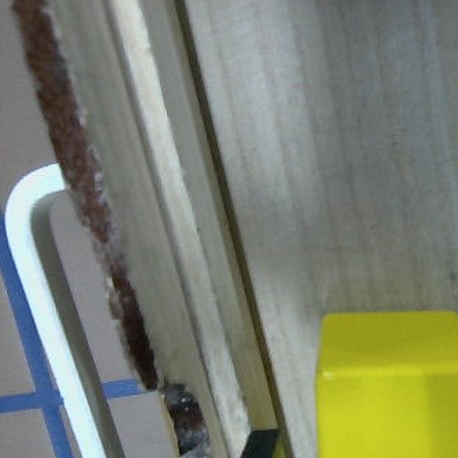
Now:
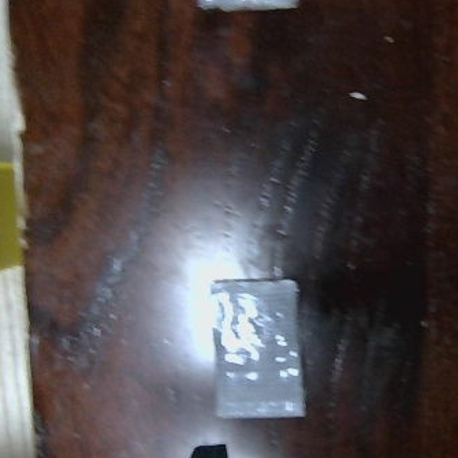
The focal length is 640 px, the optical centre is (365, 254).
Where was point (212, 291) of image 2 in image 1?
out of view
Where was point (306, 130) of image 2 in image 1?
out of view
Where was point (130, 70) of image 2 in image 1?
out of view
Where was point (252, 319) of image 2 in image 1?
out of view
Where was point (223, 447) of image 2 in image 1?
on the gripper
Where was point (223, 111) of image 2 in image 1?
out of view
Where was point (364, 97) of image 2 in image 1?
out of view
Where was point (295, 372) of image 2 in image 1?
out of view
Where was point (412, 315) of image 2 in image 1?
out of view
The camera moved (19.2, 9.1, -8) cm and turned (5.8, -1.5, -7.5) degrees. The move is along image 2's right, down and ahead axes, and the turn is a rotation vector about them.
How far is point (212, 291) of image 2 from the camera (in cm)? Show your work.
In image 1: out of view, so can't triangulate
Estimated depth: about 23.9 cm
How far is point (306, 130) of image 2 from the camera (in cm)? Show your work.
In image 1: out of view, so can't triangulate
Estimated depth: about 23.2 cm
